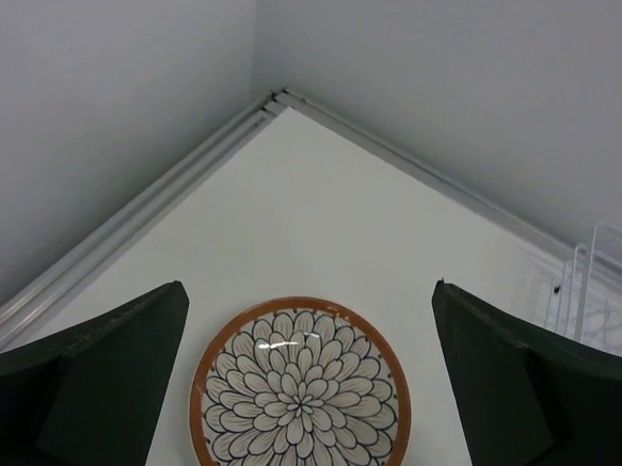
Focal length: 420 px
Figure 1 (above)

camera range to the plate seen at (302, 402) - 40.2 centimetres.
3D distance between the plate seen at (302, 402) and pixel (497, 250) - 34.1 centimetres.
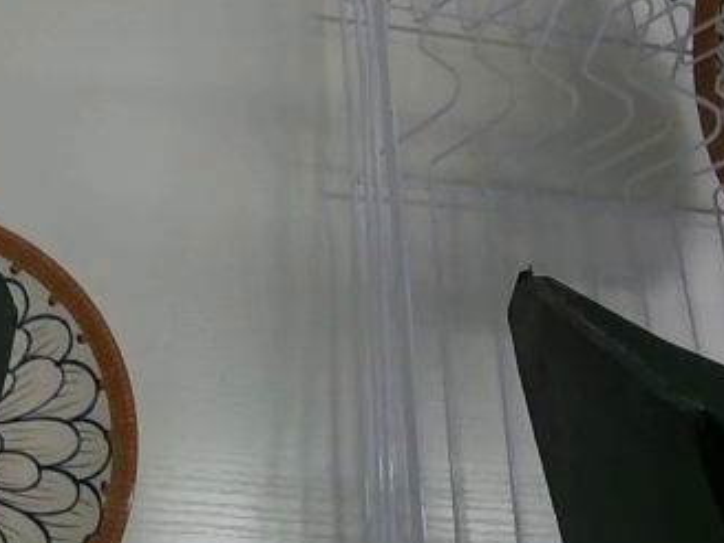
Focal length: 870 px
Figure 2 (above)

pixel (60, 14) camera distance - 43.4 centimetres.
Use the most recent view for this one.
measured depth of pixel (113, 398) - 36.0 centimetres.
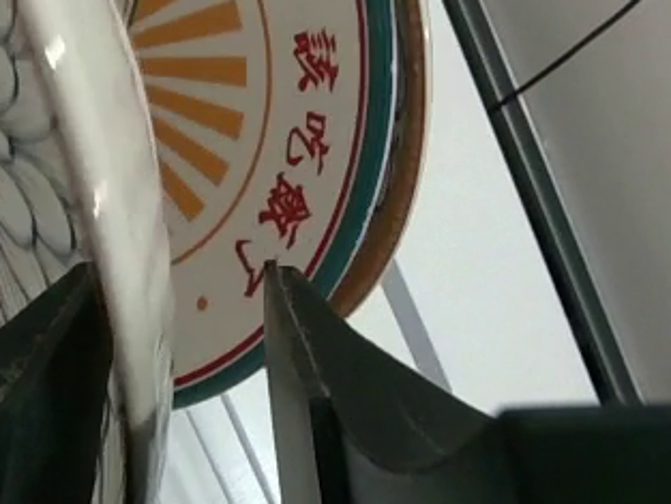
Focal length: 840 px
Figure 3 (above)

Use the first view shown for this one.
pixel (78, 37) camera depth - 42.2 centimetres.
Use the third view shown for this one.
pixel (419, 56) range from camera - 17.0 centimetres.
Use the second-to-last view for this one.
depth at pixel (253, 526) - 39.5 centimetres.
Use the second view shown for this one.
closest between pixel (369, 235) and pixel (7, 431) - Pixel (7, 431).
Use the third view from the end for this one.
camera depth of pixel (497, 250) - 56.4 centimetres.
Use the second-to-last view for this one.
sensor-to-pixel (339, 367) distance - 43.1 centimetres.
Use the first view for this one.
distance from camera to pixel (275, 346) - 42.7 centimetres.
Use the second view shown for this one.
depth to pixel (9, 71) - 41.5 centimetres.
